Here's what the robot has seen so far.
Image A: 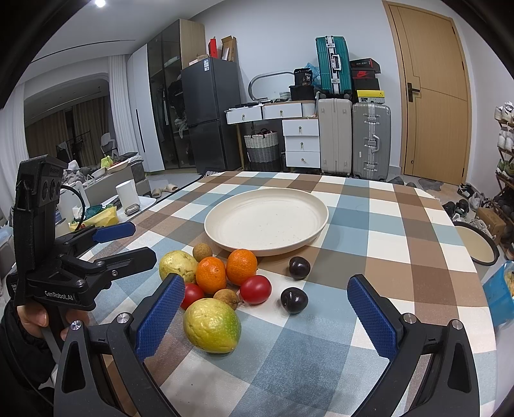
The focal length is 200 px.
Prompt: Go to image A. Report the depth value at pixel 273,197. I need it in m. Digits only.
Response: 0.42

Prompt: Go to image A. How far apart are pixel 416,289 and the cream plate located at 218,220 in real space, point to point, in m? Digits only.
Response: 0.33

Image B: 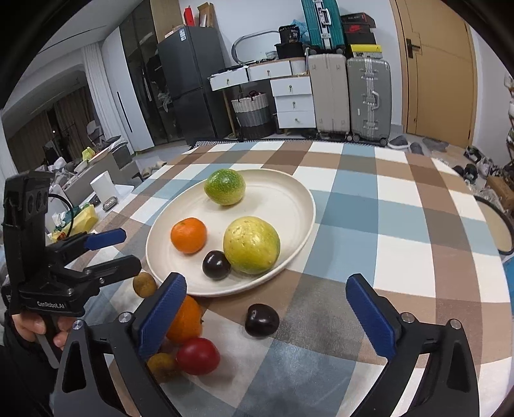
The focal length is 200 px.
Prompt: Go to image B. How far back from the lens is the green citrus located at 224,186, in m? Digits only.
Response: 0.25

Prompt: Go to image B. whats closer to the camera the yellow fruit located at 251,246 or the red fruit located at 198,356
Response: red fruit

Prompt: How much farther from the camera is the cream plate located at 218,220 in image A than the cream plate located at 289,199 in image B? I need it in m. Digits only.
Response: 0.09

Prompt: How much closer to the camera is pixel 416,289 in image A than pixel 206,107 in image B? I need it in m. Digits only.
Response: 1.66

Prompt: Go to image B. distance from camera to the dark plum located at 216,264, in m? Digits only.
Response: 0.18

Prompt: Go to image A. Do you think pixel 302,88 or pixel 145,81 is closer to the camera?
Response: pixel 302,88

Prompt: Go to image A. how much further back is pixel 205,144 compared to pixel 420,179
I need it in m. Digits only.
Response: 0.55

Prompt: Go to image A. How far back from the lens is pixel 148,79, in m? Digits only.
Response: 2.18

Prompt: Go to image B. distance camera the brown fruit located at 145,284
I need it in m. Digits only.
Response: 0.17

